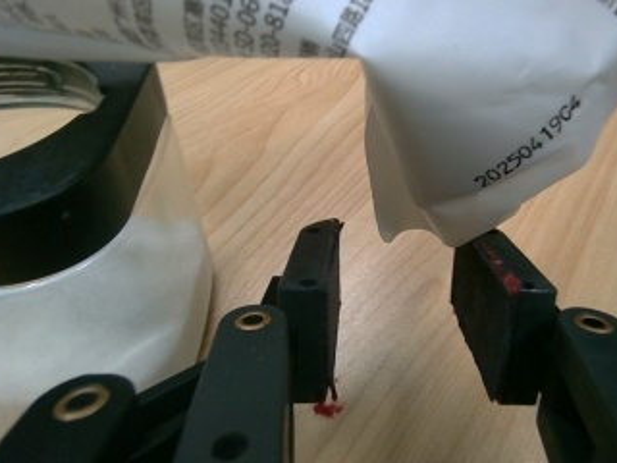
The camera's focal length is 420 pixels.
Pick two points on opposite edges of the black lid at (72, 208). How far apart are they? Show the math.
Actual size: about 2.1 cm
Edges: (26, 149), (102, 246)
Size in the image = sqrt((102 - 26)^2 + (246 - 149)^2) = 123 px
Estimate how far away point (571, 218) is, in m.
0.19
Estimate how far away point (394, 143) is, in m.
0.07
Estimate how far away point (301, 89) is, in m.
0.27
